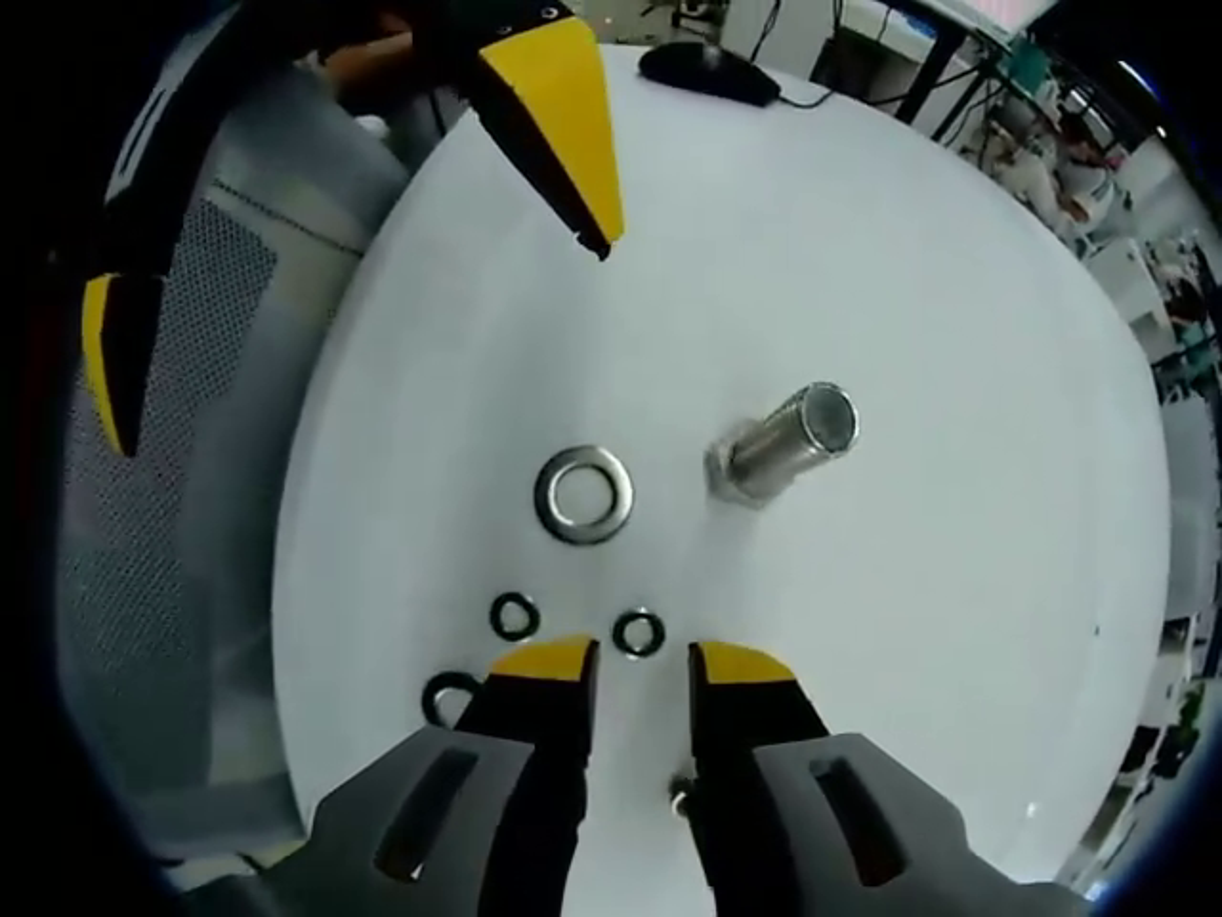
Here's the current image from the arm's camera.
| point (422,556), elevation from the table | 0.000 m |
